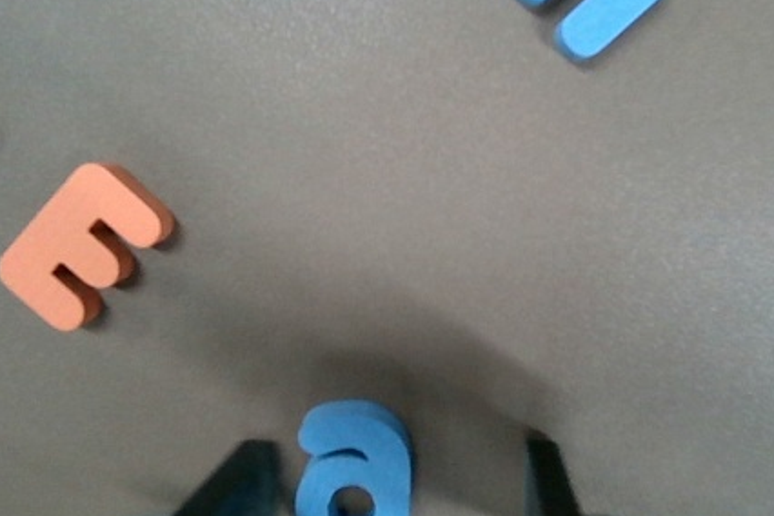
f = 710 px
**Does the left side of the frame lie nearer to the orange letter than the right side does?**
yes

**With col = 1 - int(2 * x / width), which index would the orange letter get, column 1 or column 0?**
column 1

